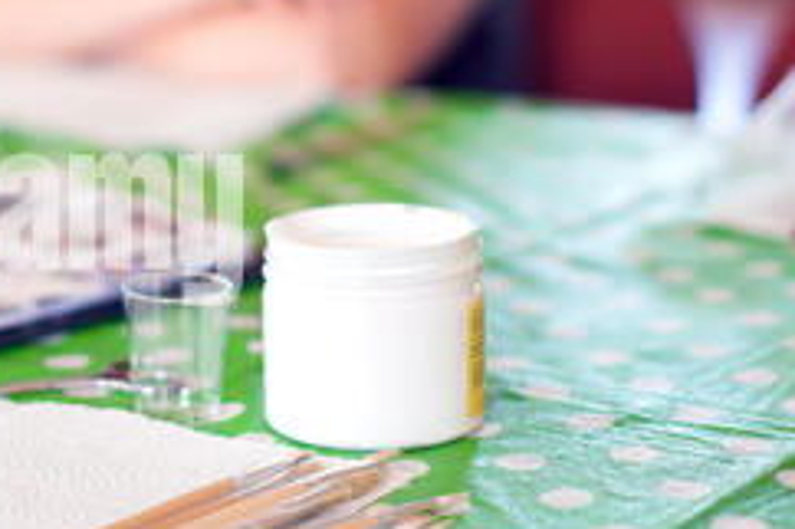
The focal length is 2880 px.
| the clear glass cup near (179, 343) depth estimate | 1101 mm |
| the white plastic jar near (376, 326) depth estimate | 1016 mm |
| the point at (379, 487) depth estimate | 994 mm |
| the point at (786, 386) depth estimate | 1101 mm |
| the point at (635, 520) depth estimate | 968 mm |
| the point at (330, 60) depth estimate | 1971 mm |
